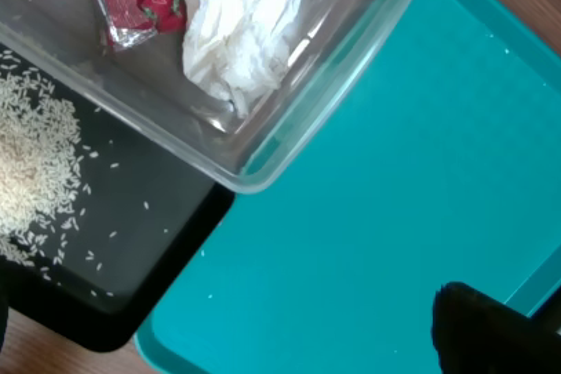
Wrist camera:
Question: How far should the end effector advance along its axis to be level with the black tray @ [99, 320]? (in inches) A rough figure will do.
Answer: ~8 in

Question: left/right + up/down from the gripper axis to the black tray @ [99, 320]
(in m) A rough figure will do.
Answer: 0.11 m to the left, 0.24 m down

